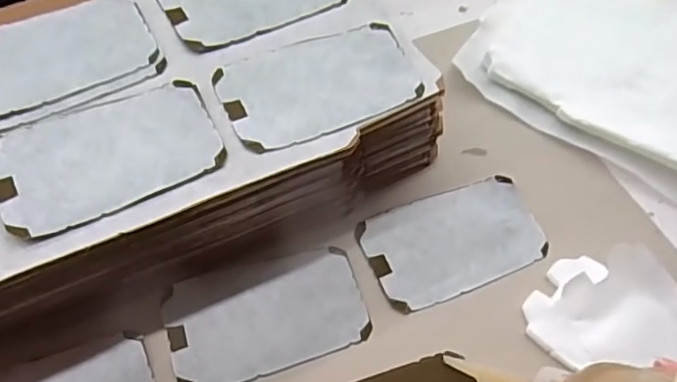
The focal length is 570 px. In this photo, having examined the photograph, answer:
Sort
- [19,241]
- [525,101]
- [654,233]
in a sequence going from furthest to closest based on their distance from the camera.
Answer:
1. [525,101]
2. [654,233]
3. [19,241]

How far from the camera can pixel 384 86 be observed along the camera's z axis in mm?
360

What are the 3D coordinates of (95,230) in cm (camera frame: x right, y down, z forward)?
(-12.7, 2.0, 29.0)

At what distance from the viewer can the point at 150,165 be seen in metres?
0.314

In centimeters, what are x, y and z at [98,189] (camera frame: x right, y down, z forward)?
(-13.0, -0.1, 30.3)

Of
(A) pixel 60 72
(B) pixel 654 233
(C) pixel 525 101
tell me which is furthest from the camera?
(C) pixel 525 101

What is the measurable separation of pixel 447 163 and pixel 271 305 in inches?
6.64

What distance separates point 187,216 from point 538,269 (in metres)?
0.231

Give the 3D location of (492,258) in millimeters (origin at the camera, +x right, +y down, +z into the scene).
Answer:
(102, 45, 384)

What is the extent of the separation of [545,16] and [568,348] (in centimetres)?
28.9

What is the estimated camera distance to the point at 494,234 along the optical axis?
0.395 metres

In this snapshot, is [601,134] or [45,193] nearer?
[45,193]

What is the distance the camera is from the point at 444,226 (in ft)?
1.288

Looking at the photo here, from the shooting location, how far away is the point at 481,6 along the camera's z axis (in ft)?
1.685

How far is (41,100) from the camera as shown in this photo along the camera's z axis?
1.086 feet

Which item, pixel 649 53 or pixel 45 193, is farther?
pixel 649 53

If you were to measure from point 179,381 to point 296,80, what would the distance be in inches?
7.63

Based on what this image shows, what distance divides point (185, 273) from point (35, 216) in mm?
95

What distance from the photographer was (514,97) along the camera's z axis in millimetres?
454

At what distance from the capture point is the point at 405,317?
356 millimetres

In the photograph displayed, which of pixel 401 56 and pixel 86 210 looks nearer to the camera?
pixel 86 210

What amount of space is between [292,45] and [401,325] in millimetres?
191

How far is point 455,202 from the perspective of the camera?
1.326 feet
